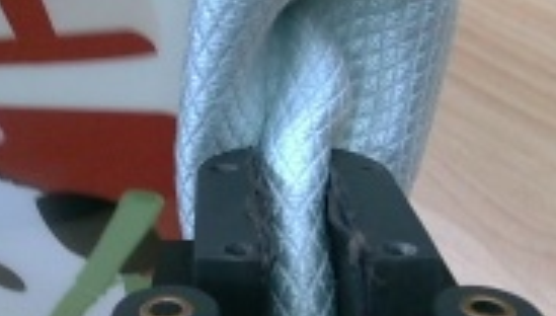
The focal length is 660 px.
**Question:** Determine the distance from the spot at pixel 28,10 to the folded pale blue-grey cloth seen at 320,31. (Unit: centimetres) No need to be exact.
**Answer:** 5 cm

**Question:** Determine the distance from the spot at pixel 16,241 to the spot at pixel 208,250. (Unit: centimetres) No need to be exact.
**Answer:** 10 cm

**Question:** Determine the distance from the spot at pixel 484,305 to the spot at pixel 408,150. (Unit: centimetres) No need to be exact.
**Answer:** 4 cm

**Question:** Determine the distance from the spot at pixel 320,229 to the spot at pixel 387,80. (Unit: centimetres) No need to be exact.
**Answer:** 3 cm

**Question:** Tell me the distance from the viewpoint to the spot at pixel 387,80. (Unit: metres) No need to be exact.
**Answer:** 0.10 m

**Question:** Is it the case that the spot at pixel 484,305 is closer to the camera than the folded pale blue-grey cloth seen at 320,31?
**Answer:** yes

